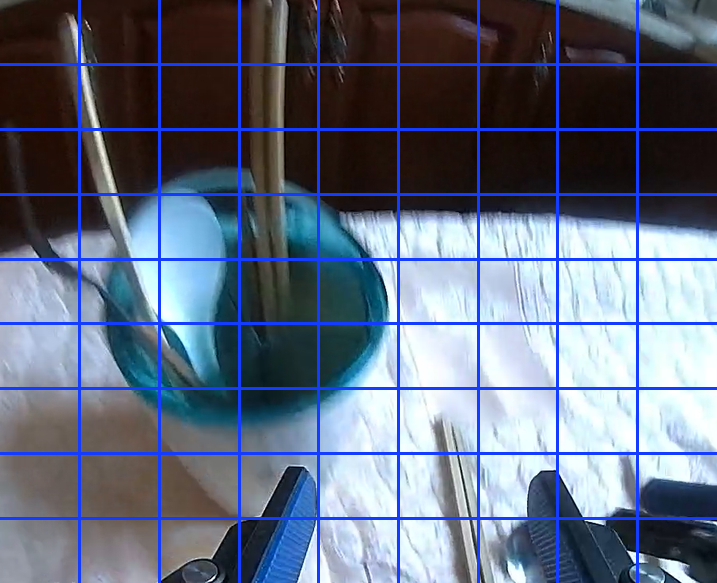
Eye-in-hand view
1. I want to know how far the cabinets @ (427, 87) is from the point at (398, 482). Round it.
83 centimetres
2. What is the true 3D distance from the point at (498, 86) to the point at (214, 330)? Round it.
91 centimetres
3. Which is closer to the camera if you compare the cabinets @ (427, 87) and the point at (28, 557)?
the point at (28, 557)
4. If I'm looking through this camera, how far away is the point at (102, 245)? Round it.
34 centimetres
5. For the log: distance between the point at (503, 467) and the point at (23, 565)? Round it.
30 centimetres
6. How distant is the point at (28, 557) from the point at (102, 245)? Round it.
23 centimetres
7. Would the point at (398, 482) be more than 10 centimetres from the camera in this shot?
yes
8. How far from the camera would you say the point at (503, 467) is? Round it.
28 centimetres
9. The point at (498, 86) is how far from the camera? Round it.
93 centimetres
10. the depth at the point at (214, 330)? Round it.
22 centimetres
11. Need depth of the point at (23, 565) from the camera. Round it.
19 centimetres
